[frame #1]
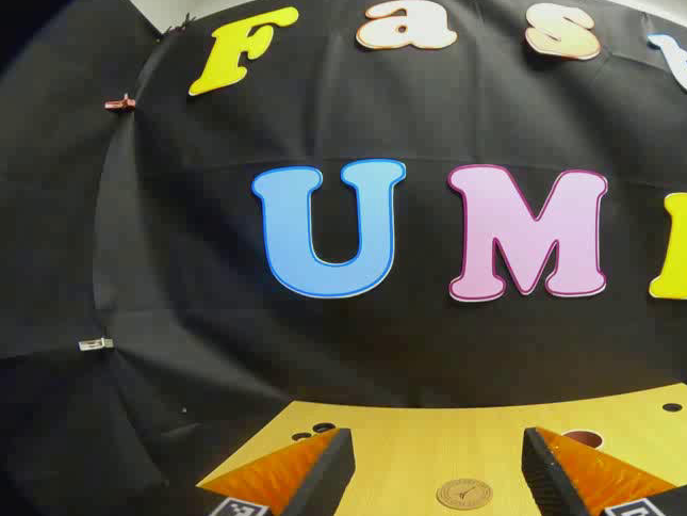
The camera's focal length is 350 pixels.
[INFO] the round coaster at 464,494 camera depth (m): 0.391
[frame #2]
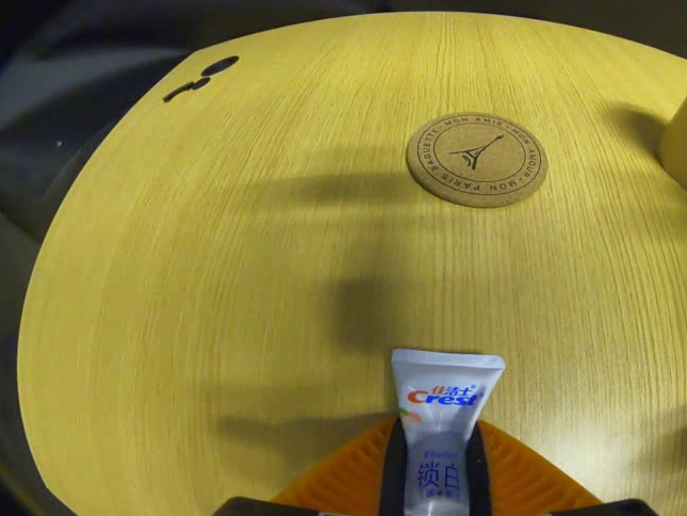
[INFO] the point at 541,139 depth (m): 0.199
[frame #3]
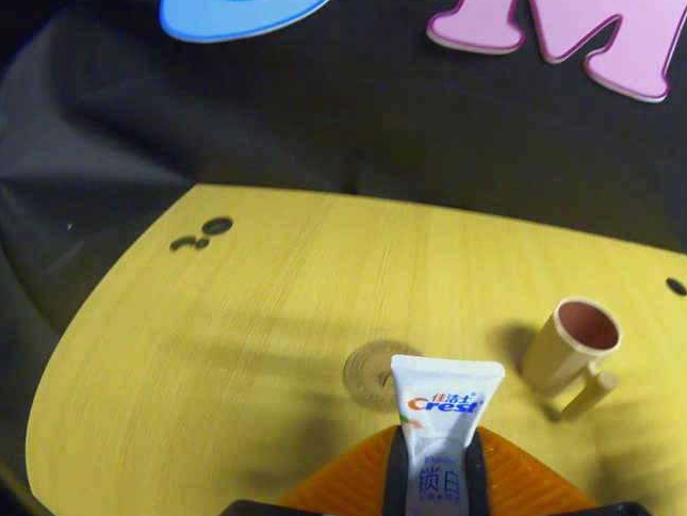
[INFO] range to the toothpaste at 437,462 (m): 0.104
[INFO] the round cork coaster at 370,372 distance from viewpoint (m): 0.334
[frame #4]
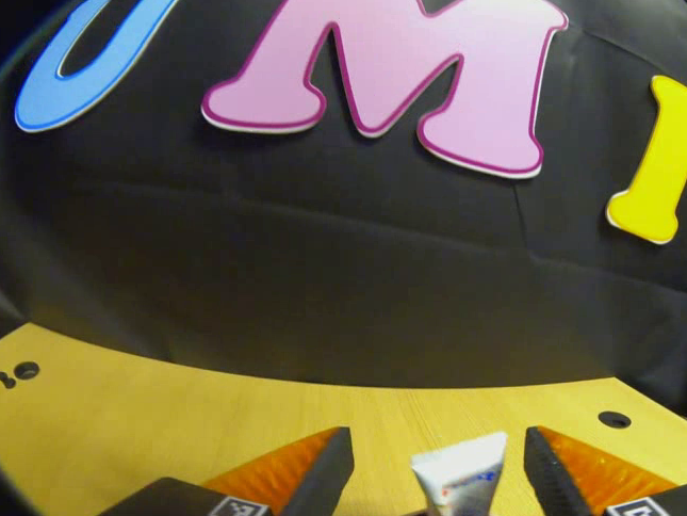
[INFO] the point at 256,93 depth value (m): 0.289
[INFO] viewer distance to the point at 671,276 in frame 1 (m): 0.518
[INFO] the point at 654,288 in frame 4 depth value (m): 0.367
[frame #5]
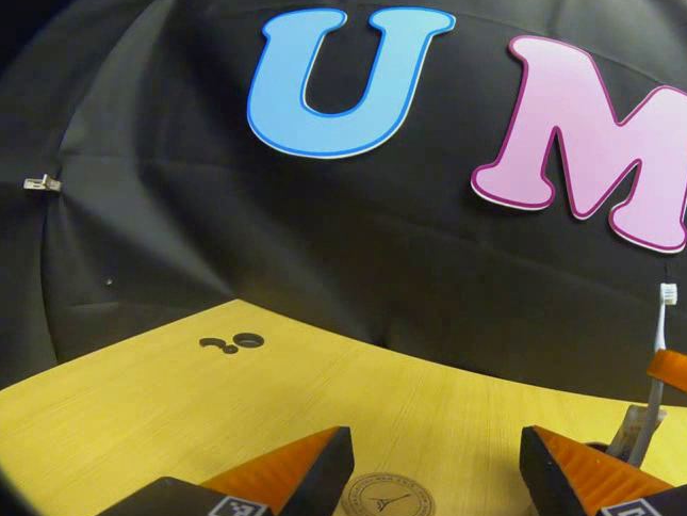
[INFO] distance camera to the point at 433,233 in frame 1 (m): 0.672
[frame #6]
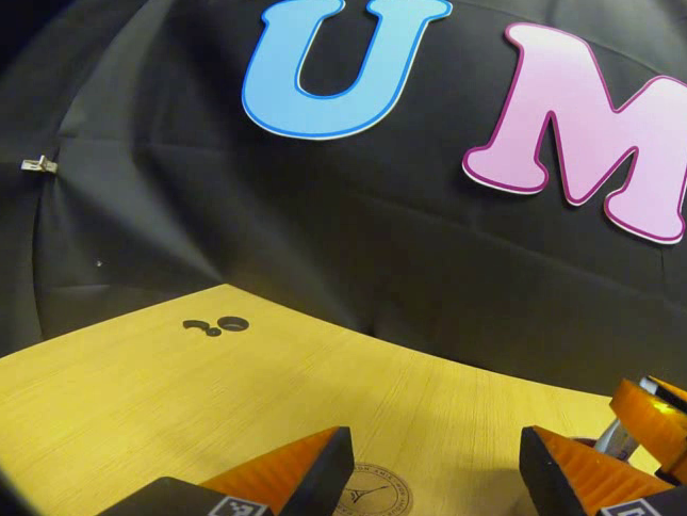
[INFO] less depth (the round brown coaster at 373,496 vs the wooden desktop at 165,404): round brown coaster
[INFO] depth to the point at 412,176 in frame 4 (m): 0.327
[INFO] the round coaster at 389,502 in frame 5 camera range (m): 0.247
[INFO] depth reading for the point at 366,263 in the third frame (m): 0.486
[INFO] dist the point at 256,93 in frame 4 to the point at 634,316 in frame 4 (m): 0.618
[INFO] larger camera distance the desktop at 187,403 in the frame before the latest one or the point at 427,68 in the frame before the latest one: point at 427,68 in the frame before the latest one
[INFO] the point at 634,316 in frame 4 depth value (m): 0.385
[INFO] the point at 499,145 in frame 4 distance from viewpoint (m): 0.314
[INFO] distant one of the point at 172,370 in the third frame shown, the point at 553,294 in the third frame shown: point at 553,294 in the third frame shown
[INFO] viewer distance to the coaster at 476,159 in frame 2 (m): 0.196
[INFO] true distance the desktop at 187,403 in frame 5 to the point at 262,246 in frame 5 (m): 0.350
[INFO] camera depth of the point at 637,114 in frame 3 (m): 0.313
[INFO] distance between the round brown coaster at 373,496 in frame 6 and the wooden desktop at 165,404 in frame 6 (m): 0.245
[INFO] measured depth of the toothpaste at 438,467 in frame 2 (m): 0.098
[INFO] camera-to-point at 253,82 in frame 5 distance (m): 0.517
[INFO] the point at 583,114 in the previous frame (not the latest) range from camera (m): 0.351
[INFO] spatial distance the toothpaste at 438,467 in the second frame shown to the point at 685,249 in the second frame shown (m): 0.206
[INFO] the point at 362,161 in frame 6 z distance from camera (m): 0.488
